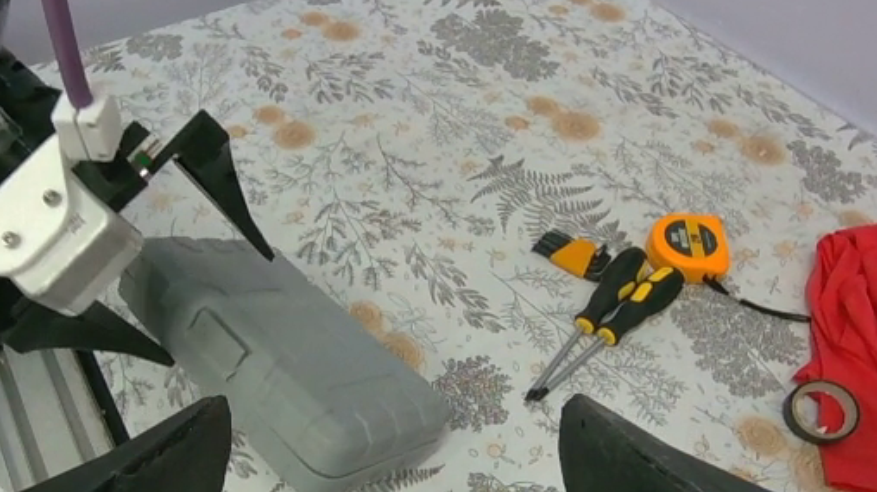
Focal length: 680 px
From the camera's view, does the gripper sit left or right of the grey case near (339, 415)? Right.
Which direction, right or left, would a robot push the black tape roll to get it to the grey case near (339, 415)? Left.
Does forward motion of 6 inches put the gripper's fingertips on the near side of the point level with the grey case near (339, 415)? Nope.
